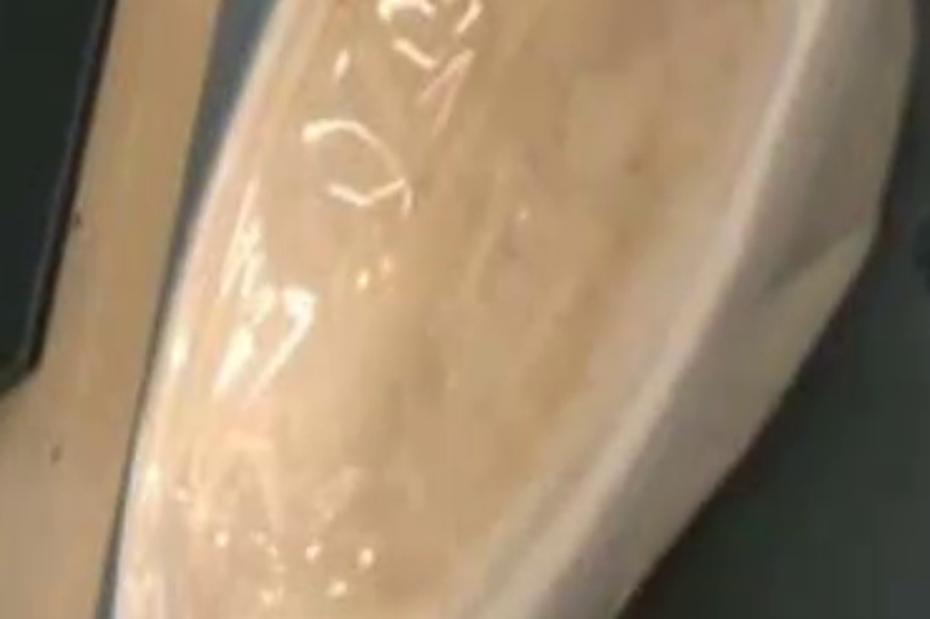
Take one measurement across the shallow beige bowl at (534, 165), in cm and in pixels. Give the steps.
Physical size ~ 12.4 cm
Endpoints: (257, 54), (843, 289)
Apparent size = sqrt((843 - 257)**2 + (289 - 54)**2) = 631 px
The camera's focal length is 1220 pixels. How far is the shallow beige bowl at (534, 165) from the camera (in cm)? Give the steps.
Distance = focal length * physical size / apparent size = 1220 * 12.4 / 631 = 24.0 cm
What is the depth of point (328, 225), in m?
0.26
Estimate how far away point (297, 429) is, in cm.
24.8
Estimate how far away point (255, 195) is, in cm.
26.4
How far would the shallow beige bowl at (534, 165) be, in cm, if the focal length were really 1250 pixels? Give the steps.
Distance = focal length * physical size / apparent size = 1250 * 12.4 / 631 = 24.6 cm
